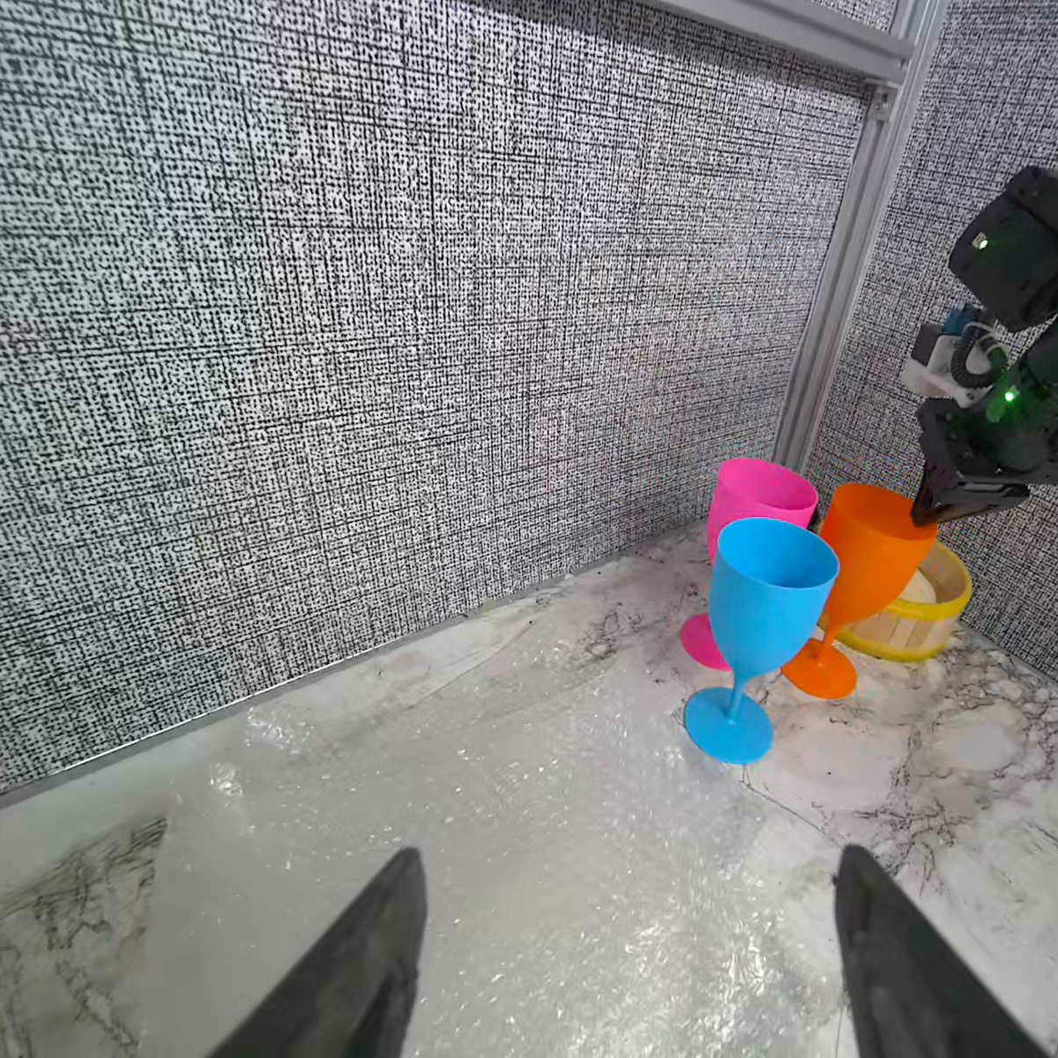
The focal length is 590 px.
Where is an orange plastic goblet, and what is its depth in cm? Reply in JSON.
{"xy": [872, 534], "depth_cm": 45.5}
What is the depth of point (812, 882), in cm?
39.1
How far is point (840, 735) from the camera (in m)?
0.49
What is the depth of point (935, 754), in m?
0.49
